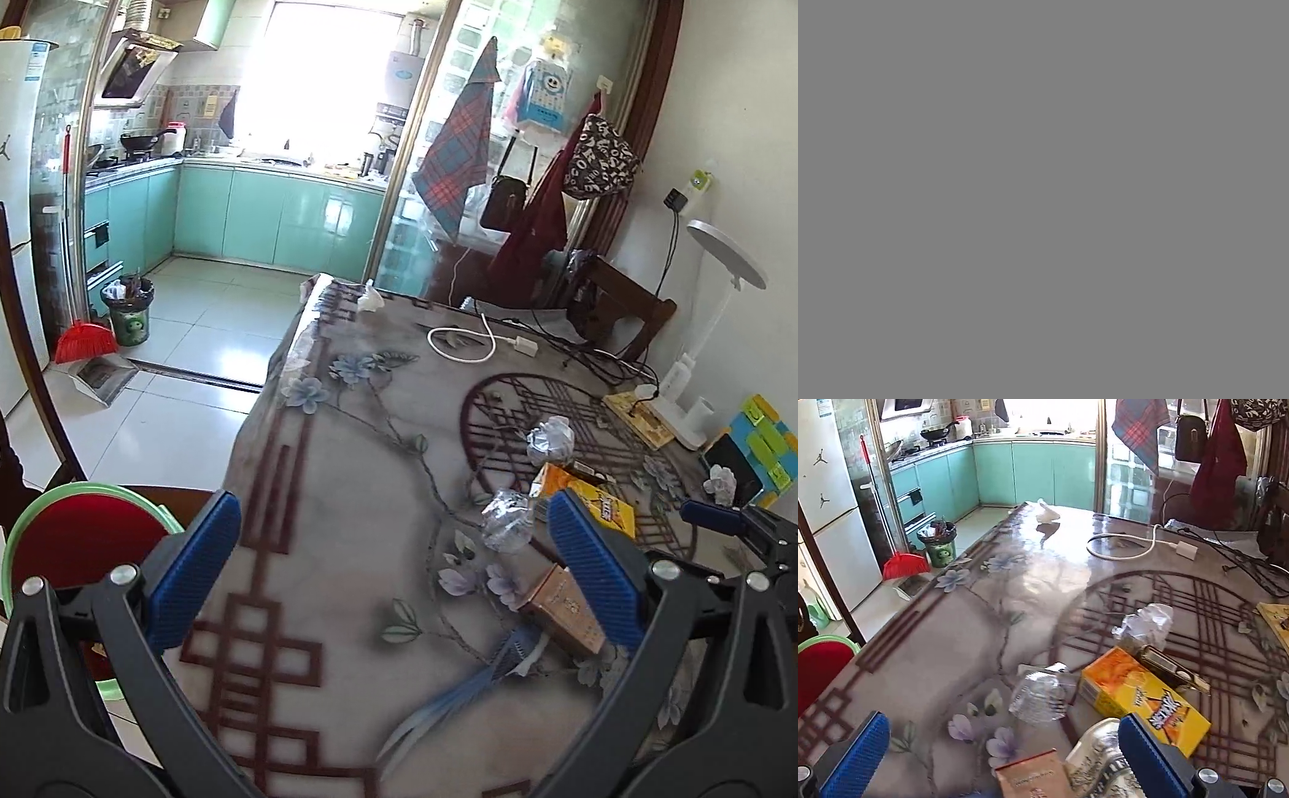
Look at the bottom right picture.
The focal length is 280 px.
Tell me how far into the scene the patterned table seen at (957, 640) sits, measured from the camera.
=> Somewhere near 35.1 cm.
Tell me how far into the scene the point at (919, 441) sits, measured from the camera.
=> Somewhere near 243.0 cm.
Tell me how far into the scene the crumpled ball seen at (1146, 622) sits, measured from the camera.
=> Somewhere near 31.3 cm.
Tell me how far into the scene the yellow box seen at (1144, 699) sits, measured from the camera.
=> Somewhere near 23.8 cm.
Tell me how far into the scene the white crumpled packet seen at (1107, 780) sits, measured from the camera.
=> Somewhere near 18.0 cm.
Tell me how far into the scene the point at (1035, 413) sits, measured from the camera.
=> Somewhere near 260.4 cm.
